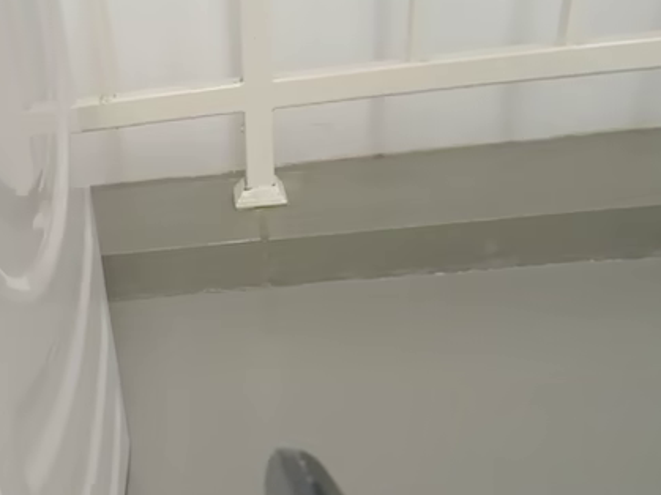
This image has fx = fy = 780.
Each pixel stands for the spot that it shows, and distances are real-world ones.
| distance from point 426,104 to point 638,48 | 10.0 inches |
| front-most of point 475,327, point 466,191 | point 475,327 |
| point 92,238 ↔ point 475,327 distance | 19.9 inches |
| point 598,210 distance from lens | 42.8 inches |
| point 466,191 / point 598,210 distance | 6.3 inches |
| relative depth point 426,104 wrt point 92,238 | 24.1 inches |
| point 638,48 z-depth | 46.3 inches |
| distance from camera to point 491,260 | 43.2 inches |
